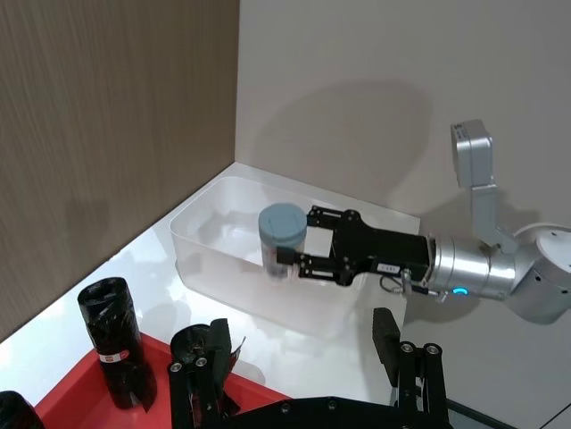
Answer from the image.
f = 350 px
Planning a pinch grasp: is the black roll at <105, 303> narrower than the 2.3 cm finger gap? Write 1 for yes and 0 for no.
0

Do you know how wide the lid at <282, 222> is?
4.8 cm, roughly.

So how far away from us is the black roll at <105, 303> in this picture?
About 33.6 cm.

